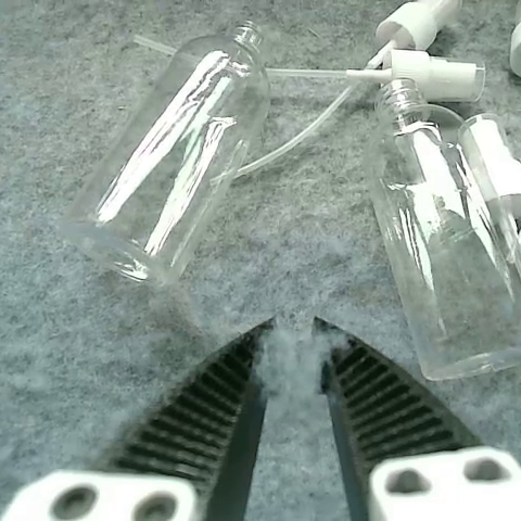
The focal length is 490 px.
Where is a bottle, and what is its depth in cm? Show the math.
Location: (138, 217)
Opposite edges: (132, 117), (232, 176)
Apparent size = sqrt((232 - 132)^2 + (176 - 117)^2) = 116 px
Real size ≈ 3.9 cm
Distance = focal length * real size / apparent size = 490 * 3.9 / 116 = 16.5 cm
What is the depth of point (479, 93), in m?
0.211
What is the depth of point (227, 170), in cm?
18.2
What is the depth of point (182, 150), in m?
0.165
